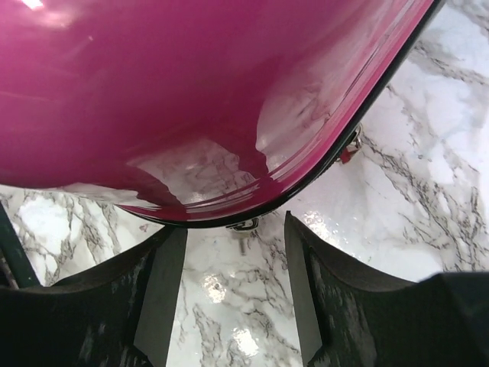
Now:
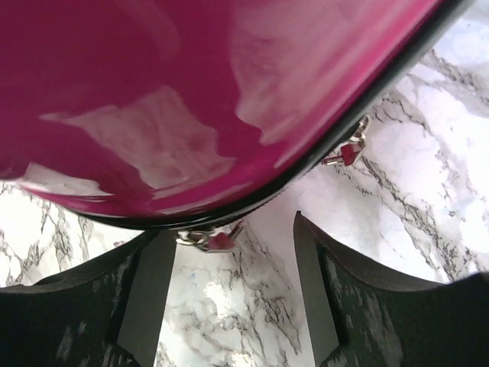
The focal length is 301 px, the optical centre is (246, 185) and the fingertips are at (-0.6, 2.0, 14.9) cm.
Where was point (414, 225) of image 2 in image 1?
[392, 171]
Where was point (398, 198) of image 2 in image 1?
[376, 150]
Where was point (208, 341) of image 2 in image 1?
[237, 294]
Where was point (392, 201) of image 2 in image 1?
[372, 154]
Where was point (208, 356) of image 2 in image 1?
[239, 307]
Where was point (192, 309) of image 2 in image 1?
[218, 270]
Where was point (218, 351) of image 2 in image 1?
[247, 301]
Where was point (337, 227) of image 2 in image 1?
[330, 182]
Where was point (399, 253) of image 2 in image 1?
[383, 195]
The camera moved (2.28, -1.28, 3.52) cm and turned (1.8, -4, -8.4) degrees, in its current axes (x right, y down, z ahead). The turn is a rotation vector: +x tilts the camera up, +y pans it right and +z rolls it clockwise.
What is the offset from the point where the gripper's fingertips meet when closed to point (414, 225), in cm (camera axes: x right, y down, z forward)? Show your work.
Match in image 1: (392, 171)
Lens distortion: small
Corrected for the turn = (392, 171) rotated by (-1.8, 4, 8.4) degrees = (419, 204)
Parallax in y = 204 - 225 = -21 px
Pixels from centre = 204 - 185 = 19 px
Depth = (focal length * move down - pixels from centre * move ahead) / parallax = (301 * (-1.28) - 19 * 3.52) / (-21) = (-385.28 - 66.88) / (-21) = -452.16 / (-21) = 21.5 cm
Right of the camera ~ 12.1 cm
Down from the camera ~ 3.0 cm
Offset = (right, down, depth) - fingertips = (12.1, 3.0, 21.5) - (-0.6, 2.0, 14.9) = (12.7, 1.0, 6.6) cm
If I closed now, would that point be between the fingertips? no
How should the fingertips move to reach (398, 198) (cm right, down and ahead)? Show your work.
Match in image 1: (376, 150)
Lens distortion: small
Corrected for the turn = (376, 150) rotated by (-1.8, 4, 8.4) degrees = (405, 180)
Parallax in y = 180 - 198 = -18 px
Pixels from centre = 180 - 185 = -5 px
Depth = (focal length * move down - pixels from centre * move ahead) / parallax = (301 * (-1.28) - (-5) * 3.52) / (-18) = (-385.28 - (-17.6)) / (-18) = -367.68 / (-18) = 20.4 cm
Right of the camera = (x - centre x) * depth / focal length = (398 - 246) * 20.4 / 301 = 10.3 cm
Down from the camera = (y - centre y) * depth / focal length = (198 - 185) * 20.4 / 301 = 0.9 cm
Offset = (right, down, depth) - fingertips = (10.3, 0.9, 20.4) - (-0.6, 2.0, 14.9) = (10.9, -1.1, 5.5) cm
If I closed now, would that point be between the fingertips? no
